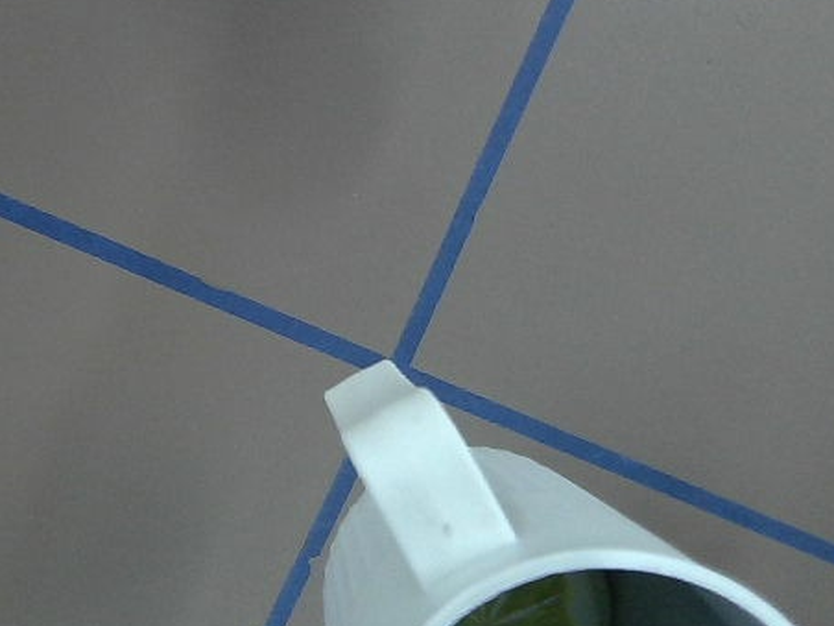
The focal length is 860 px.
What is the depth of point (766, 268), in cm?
40.5
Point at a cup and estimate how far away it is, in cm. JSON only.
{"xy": [454, 523], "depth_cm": 14.2}
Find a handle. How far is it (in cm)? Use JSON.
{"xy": [430, 493], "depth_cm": 14.6}
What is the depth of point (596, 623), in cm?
20.8
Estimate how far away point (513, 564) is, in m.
0.14
